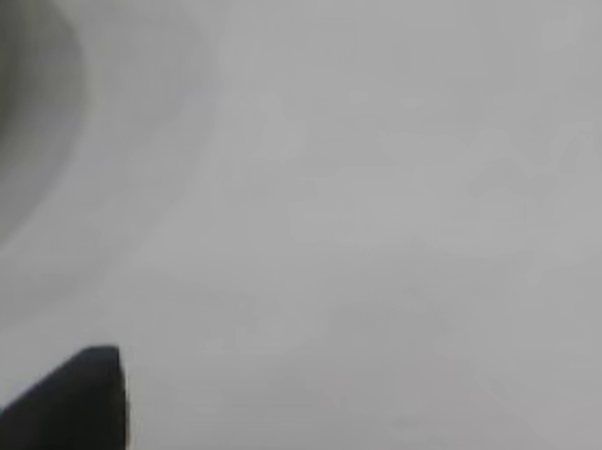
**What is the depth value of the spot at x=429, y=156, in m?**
0.381

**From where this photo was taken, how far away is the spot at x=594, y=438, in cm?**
31.3

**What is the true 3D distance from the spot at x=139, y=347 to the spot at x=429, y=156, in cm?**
11.4

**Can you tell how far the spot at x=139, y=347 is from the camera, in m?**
0.351

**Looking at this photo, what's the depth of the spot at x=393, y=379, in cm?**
33.2

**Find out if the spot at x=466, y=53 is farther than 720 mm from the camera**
no

